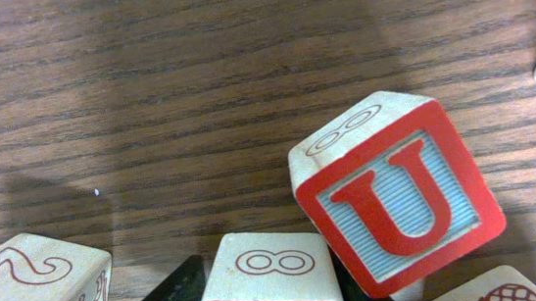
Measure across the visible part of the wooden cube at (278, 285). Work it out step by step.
Real span ≈ 2.9 cm
Edges: (207, 285), (337, 285)
Span in the image = 337 - 207 = 130 px
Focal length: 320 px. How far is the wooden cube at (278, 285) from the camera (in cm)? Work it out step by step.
Depth = focal length × real span / span in the image = 320 × 2.9 / 130 = 7.1 cm
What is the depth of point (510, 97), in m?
0.083
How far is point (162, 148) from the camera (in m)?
0.089
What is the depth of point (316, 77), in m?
0.083
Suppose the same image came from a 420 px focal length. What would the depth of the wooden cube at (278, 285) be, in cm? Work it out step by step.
Depth = focal length × real span / span in the image = 420 × 2.9 / 130 = 9.4 cm
